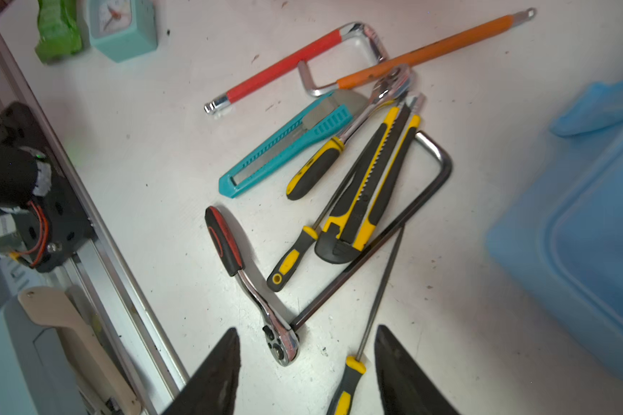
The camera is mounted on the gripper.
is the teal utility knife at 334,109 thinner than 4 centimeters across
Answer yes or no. Yes.
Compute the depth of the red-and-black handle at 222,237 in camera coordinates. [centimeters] I'd estimate 21.8 centimeters.
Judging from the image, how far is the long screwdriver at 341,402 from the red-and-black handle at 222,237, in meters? Close to 0.159 meters.
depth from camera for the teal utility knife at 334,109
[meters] The teal utility knife at 334,109 sits about 0.220 meters away.
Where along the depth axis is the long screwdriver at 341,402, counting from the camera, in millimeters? Approximately 189 millimeters.
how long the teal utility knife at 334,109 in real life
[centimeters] Probably 15.7 centimeters.
